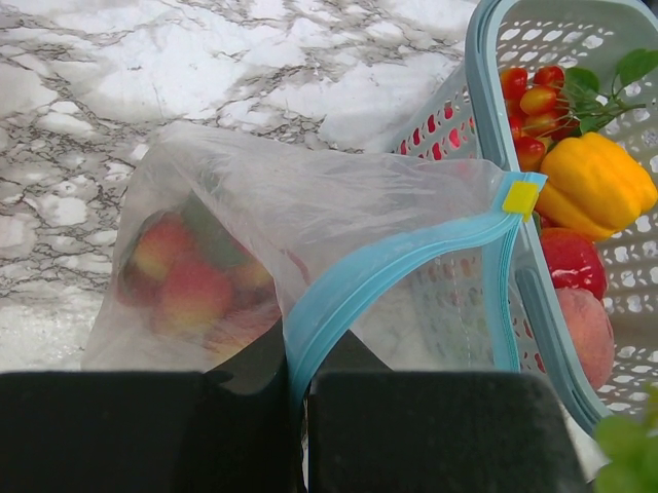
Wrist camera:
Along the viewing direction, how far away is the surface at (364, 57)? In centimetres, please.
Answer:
41.0 centimetres
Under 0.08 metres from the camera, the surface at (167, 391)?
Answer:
Yes
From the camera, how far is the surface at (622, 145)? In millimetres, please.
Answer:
339 millimetres
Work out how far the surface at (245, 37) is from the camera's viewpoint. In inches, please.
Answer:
14.4 inches
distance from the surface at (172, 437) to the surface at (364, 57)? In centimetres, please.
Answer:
43.8 centimetres
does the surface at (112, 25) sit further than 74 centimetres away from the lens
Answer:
No
